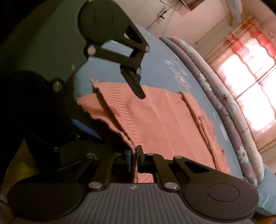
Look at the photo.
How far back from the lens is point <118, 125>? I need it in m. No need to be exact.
0.18
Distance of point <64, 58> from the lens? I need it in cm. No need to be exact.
7
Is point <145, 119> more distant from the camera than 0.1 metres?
Yes.
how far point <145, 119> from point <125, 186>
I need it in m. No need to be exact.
0.20
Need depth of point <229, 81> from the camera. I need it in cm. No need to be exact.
187
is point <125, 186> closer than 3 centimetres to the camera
No.
